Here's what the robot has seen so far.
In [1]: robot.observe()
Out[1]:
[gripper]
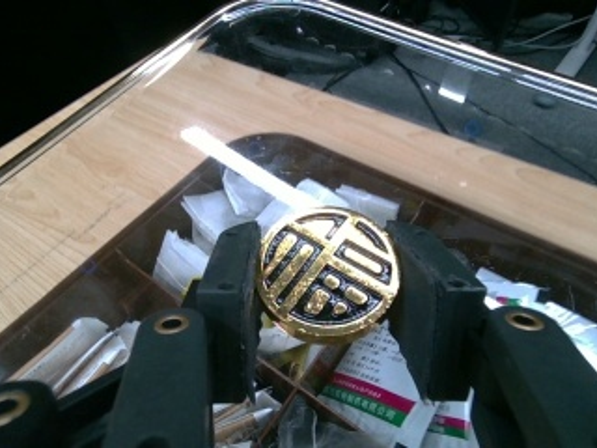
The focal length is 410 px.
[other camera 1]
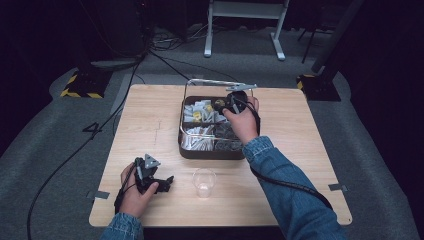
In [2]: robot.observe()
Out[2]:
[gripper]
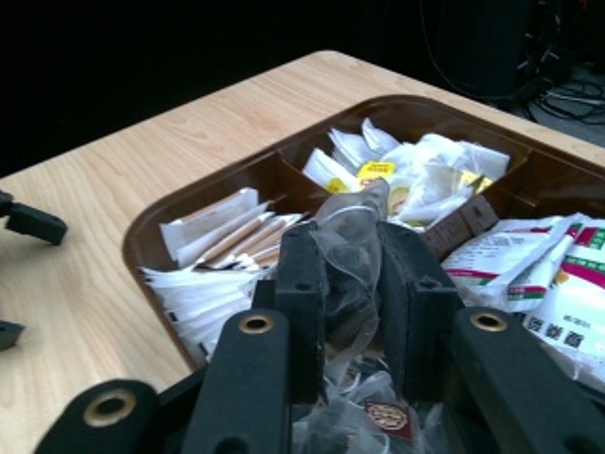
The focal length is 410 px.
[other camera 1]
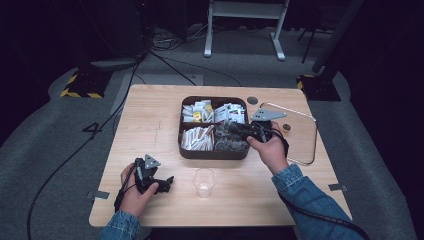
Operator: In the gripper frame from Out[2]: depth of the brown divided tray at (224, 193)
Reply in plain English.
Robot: Estimated at 0.285 meters.
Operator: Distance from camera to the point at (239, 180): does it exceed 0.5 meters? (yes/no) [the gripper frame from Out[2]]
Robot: no
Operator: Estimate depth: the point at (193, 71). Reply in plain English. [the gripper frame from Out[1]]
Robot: Looks like 0.437 meters.
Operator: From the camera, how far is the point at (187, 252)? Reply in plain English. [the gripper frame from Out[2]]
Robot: Its depth is about 0.262 meters.
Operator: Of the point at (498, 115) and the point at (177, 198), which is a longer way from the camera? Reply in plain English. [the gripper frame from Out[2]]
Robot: Looks like the point at (498, 115).
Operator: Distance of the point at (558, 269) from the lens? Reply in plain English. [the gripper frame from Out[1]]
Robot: Maybe 0.205 meters.
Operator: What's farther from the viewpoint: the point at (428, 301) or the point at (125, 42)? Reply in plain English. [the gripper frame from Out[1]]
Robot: The point at (125, 42) is more distant.
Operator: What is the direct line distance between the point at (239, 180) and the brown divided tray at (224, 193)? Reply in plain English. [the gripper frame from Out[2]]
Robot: It comes to 0.014 meters.
